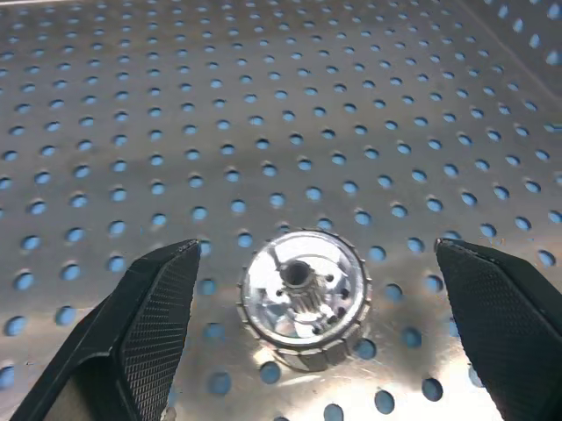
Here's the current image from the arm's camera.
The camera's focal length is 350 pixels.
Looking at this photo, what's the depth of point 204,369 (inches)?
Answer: Somewhere near 4.7 in.
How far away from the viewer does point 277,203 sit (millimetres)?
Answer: I'd estimate 161 mm.
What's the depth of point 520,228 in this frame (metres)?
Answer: About 0.156 m.
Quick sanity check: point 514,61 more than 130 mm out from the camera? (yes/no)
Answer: yes
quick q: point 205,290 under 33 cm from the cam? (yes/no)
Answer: yes
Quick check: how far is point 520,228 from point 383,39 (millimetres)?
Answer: Estimated: 153 mm.
